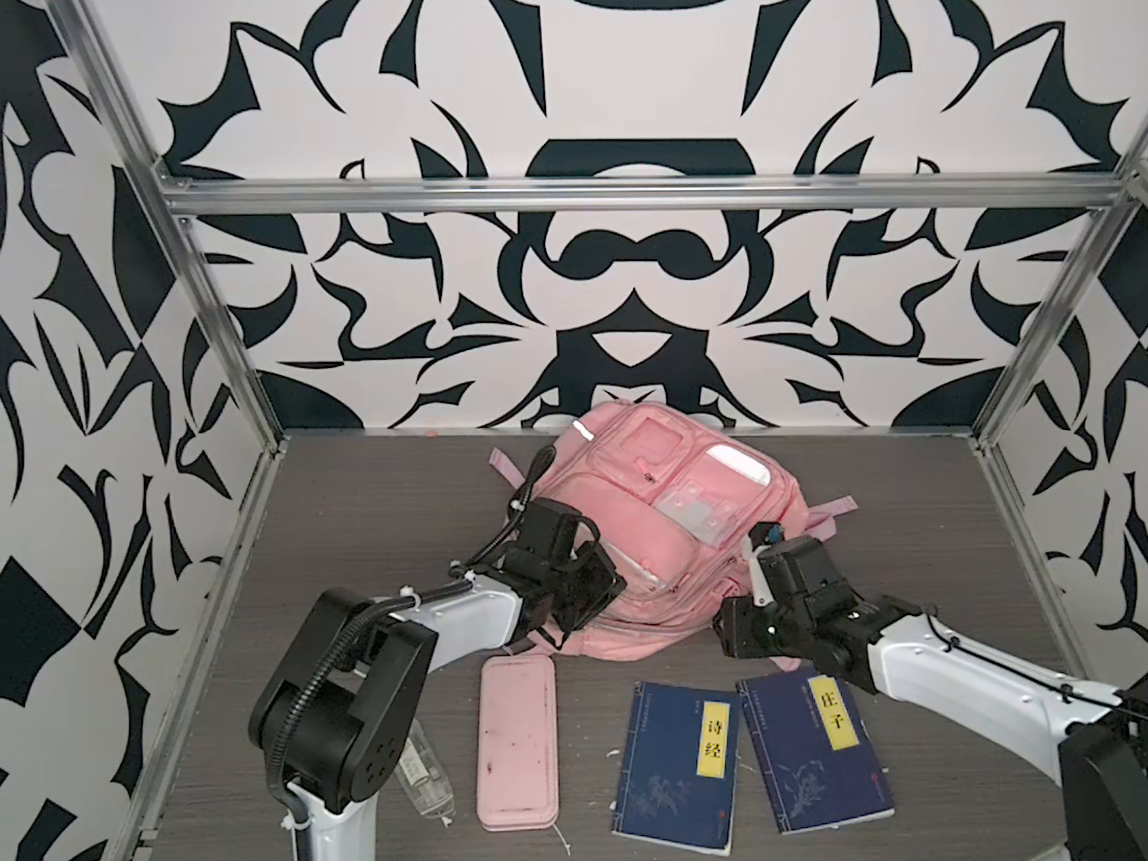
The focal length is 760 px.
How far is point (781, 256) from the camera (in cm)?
105.9
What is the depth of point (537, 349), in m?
1.16
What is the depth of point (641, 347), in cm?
116.7
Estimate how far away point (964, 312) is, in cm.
112.0
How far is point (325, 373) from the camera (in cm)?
119.5
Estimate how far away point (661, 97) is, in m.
0.89
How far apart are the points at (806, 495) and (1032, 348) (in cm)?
41.8
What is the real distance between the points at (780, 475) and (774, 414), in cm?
20.1
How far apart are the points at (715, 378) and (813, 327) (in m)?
0.17
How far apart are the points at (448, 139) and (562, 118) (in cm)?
14.0
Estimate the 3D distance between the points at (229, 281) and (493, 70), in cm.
48.2
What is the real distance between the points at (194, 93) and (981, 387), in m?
1.18
